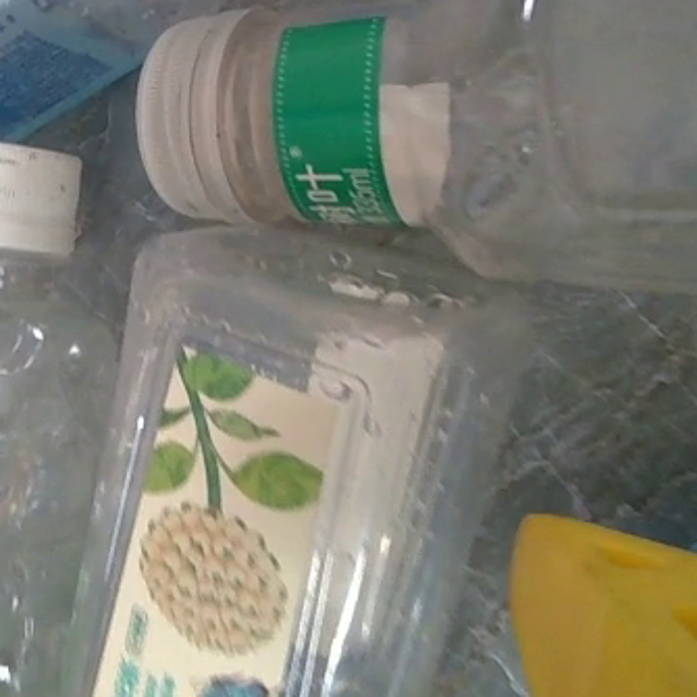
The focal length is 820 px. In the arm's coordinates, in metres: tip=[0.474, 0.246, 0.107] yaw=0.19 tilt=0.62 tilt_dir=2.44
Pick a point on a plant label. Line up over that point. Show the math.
Plant label: at (281, 529)
Going straight down, the gripper lands at: (307, 510)
Gap right in the image ~ -0.004 m
Gap up in the image ~ -0.003 m
Image right, in the arm's axes = (cos(yaw), sin(yaw)) = (cos(0.19), sin(0.19)) = (0.982, 0.189)
Image up, in the arm's axes = (-sin(yaw), cos(yaw)) = (-0.189, 0.982)
Move = gap right * image right + gap up * image up = -0.004 * (0.982, 0.189) + (-0.003) * (-0.189, 0.982) = (-0.003, -0.004) m
New position = tip + move = (0.474, 0.246) + (-0.003, -0.004) = (0.471, 0.242) m
Distance to move = sqrt((-0.003)**2 + (-0.004)**2) = 0.005 m
Already lined up (within 0.02 m)? 0.005 < 0.02, so yes
